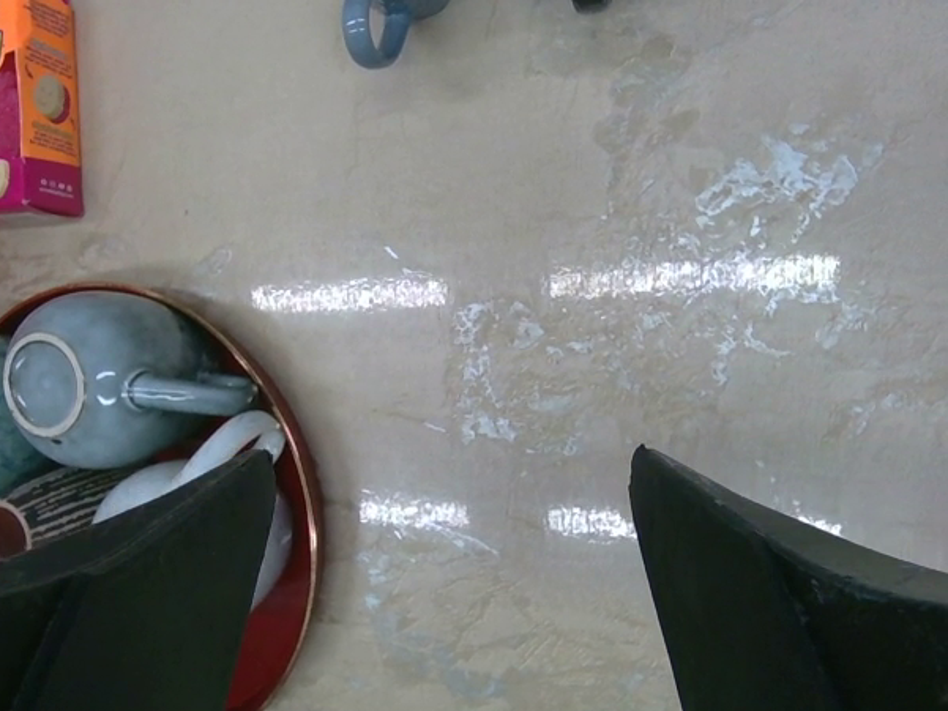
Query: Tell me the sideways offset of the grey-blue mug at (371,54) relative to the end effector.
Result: 4 centimeters left.
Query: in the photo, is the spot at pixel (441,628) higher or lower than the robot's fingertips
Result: Lower.
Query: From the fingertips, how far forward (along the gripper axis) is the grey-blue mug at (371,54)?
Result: 21 centimeters.
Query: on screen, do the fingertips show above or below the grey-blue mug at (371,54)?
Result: Below.
